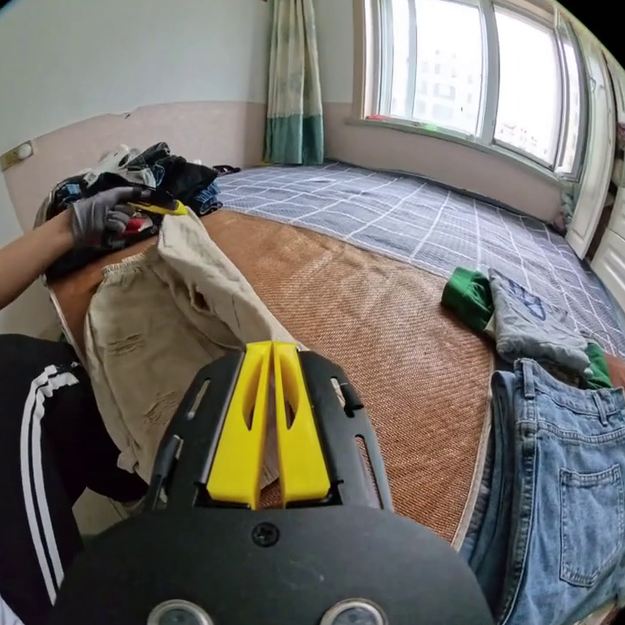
### Which one is deeper in the image, the spot at (462, 318) or the spot at (249, 178)? Tell me briefly.
The spot at (249, 178), I'd say.

### As seen in the photo, which lies farther from the camera: the spot at (241, 174) or the spot at (190, 193)? Tell me briefly.
Probably the spot at (241, 174).

### does the spot at (478, 288) sit closer to the lens than the spot at (371, 154) does
yes

